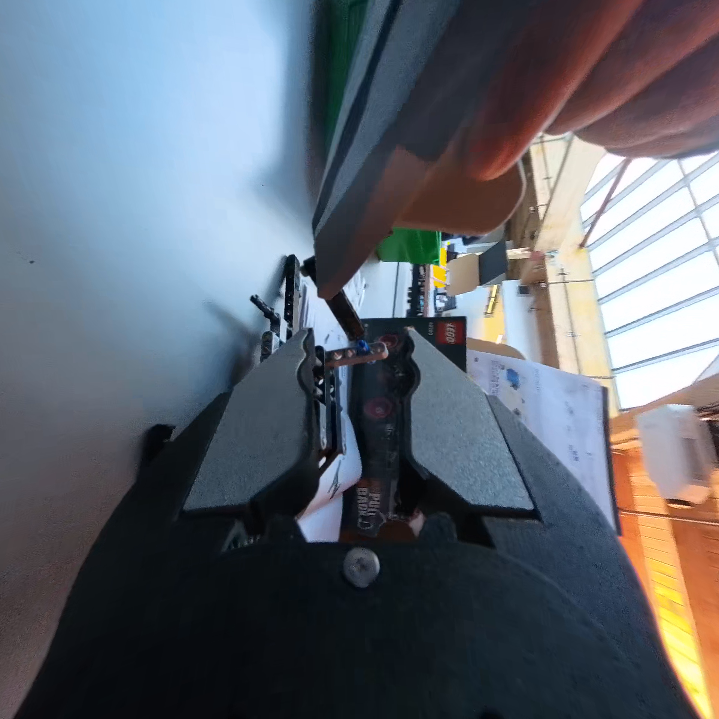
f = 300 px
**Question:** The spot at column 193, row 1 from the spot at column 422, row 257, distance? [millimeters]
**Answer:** About 392 millimetres, straight-line.

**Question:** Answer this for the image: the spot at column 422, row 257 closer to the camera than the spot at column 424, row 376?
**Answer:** No.

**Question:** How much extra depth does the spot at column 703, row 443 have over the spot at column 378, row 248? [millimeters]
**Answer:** by 1862 millimetres

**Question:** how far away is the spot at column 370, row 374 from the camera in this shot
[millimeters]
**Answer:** I'd say 386 millimetres.

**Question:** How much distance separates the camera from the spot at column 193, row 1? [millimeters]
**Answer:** I'd estimate 147 millimetres.

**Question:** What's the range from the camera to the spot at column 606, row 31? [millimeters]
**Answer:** Maybe 62 millimetres.

